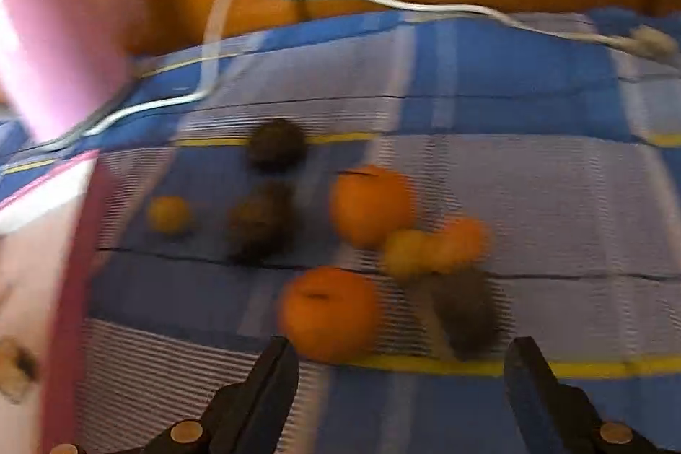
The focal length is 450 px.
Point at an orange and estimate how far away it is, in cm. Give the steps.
Location: (331, 310)
Opposite edges: (279, 315), (380, 315)
Apparent size = 380 − 279 = 101 px
Actual size ≈ 4.0 cm
Distance = focal length × actual size ÷ apparent size = 450 × 4.0 ÷ 101 = 17.8 cm
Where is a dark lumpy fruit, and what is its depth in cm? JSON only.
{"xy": [279, 143], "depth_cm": 27.0}
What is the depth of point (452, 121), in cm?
28.7
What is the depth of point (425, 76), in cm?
33.4
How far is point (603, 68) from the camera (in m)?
0.28
